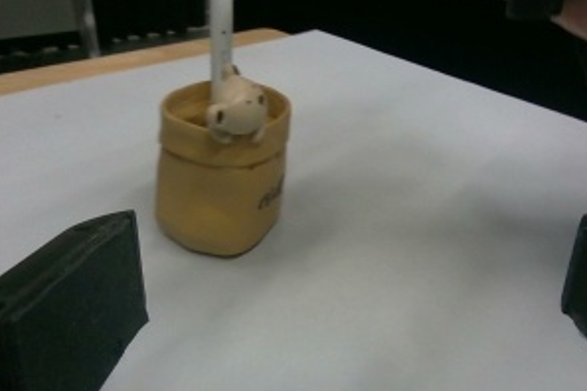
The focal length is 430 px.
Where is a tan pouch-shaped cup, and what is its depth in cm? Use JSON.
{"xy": [220, 178], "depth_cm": 22.0}
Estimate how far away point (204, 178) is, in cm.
22.1
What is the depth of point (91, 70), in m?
0.49
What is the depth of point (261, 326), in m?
0.22
